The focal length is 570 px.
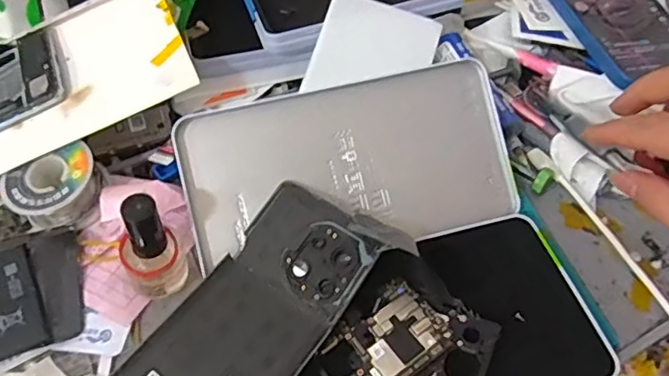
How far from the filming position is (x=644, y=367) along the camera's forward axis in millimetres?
307

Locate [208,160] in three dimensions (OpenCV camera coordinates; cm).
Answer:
(-7.1, -1.6, 32.5)

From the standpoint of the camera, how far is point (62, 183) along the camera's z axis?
1.110 feet

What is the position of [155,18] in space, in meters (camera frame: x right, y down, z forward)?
(-0.122, -0.117, 0.385)

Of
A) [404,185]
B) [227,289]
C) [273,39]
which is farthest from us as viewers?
[273,39]

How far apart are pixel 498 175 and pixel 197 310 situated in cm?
19.3

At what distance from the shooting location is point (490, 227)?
33.0cm

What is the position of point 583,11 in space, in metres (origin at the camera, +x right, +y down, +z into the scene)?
(0.188, -0.134, 0.419)

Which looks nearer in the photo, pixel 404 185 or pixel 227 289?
pixel 227 289

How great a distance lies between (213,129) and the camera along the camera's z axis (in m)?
0.33

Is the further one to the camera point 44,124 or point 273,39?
point 273,39

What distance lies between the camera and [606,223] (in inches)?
13.95

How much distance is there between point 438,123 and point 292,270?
0.13m

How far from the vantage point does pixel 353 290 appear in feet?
0.98

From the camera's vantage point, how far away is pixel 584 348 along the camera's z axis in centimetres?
28.9

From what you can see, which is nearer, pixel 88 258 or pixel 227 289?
pixel 227 289

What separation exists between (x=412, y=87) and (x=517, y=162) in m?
0.09

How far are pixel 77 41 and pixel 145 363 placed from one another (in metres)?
0.23

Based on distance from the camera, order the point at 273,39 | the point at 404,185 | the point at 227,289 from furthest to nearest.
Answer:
the point at 273,39 → the point at 404,185 → the point at 227,289

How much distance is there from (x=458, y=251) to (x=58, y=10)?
33.8cm

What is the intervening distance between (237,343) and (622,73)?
0.996 ft

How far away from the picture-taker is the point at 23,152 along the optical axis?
0.35 metres

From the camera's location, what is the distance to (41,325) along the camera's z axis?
0.32 metres
